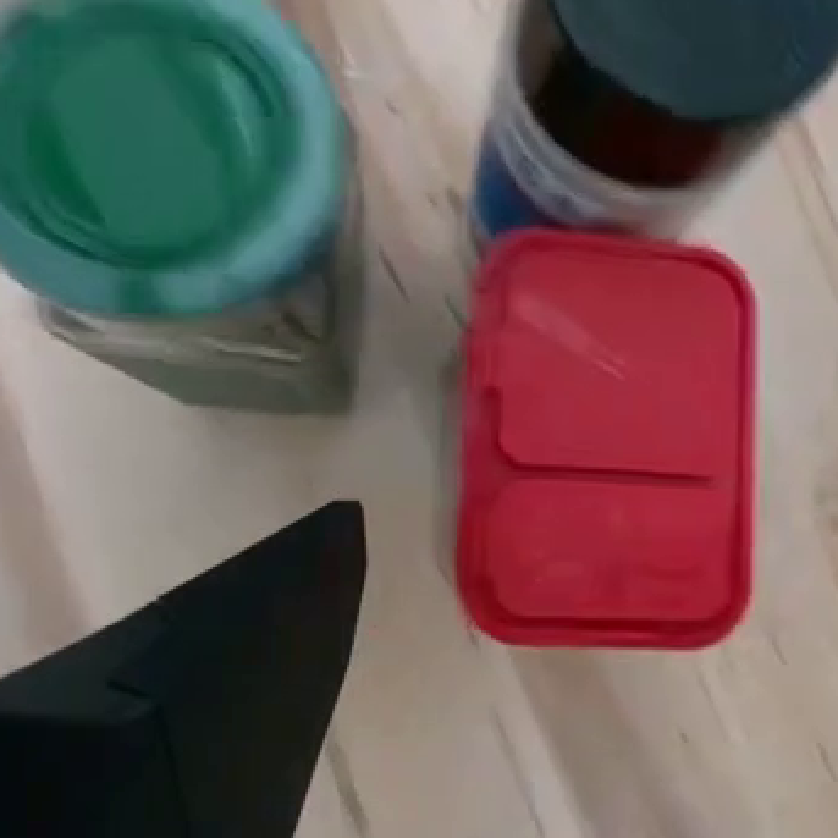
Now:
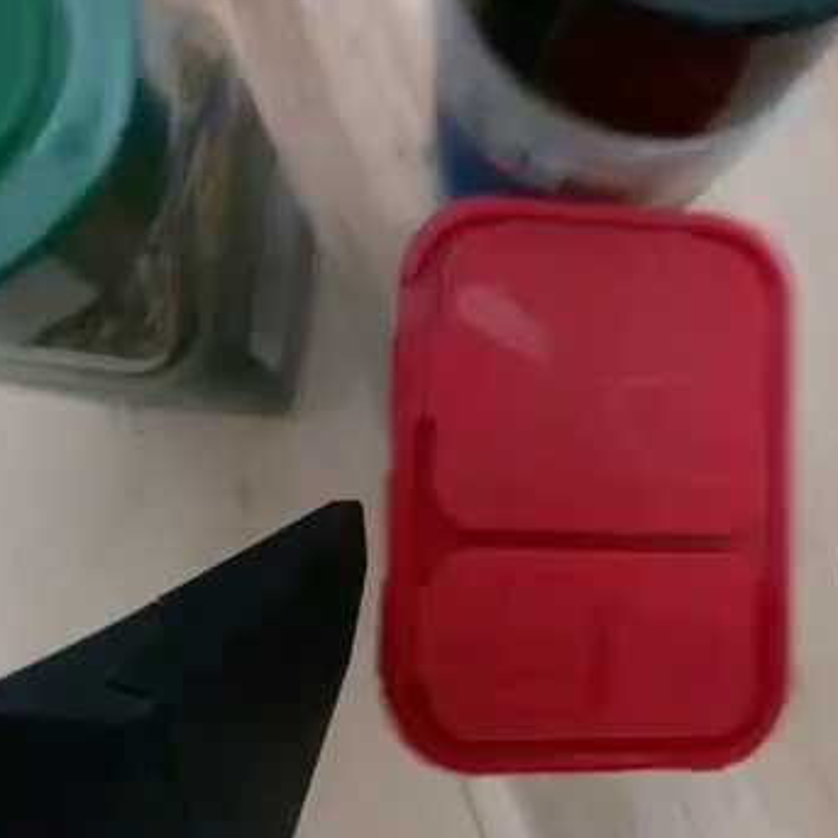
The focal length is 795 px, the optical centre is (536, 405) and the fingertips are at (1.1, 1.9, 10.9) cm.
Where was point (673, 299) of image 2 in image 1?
[672, 304]
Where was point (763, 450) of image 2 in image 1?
[742, 409]
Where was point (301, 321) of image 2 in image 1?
[361, 338]
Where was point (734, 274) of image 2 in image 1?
[717, 291]
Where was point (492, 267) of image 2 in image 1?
[543, 282]
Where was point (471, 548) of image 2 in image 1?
[525, 479]
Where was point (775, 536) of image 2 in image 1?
[743, 479]
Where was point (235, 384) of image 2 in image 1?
[330, 379]
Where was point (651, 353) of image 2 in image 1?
[656, 343]
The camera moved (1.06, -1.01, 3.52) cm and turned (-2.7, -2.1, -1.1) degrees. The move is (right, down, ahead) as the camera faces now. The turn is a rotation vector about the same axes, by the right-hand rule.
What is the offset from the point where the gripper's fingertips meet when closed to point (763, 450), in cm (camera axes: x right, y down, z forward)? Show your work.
Match in image 1: (742, 409)
Lens distortion: small
With the camera's turn undone = (742, 409) rotated by (2.7, 2.1, 1.1) degrees = (774, 376)
Disparity in y = 376 - 450 = -74 px
Pixels from centre = 376 - 405 = -29 px
Depth = (focal length · move down - pixels from centre · move ahead) / disparity = (795 · (-1.01) - (-29) · 3.52) / (-74) = (-802.95 - (-102.08)) / (-74) = -700.87 / (-74) = 9.5 cm
Right of the camera = (x - centre x) · depth / focal length = (763 - 536) · 9.5 / 795 = 2.7 cm
Down from the camera = (y - centre y) · depth / focal length = (450 - 405) · 9.5 / 795 = 0.5 cm
From the fingertips = (right, down, depth) - fingertips = (2.7, 0.5, 9.5) - (1.1, 1.9, 10.9) = (1.6, -1.4, -1.4) cm
Is that point where the fingertips would close? maybe
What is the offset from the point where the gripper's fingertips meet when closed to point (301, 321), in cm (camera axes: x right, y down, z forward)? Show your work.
Match in image 1: (361, 338)
Lens distortion: small
With the camera's turn undone = (361, 338) rotated by (2.7, 2.1, 1.1) degrees = (392, 298)
Disparity in x = 392 - 301 = 91 px
Pixels from centre = 392 - 536 = -144 px
Depth = (focal length · move right - pixels from centre · move ahead) / disparity = (795 · 1.06 - (-144) · 3.52) / 91 = (842.7 - (-506.88)) / 91 = 1349.58 / 91 = 14.8 cm
Right of the camera = (x - centre x) · depth / focal length = (301 - 536) · 14.8 / 795 = -4.4 cm
Down from the camera = (y - centre y) · depth / focal length = (321 - 405) · 14.8 / 795 = -1.6 cm
From the fingertips = (right, down, depth) - fingertips = (-4.4, -1.6, 14.8) - (1.1, 1.9, 10.9) = (-5.5, -3.5, 3.9) cm
Is that point where the fingertips would close? no
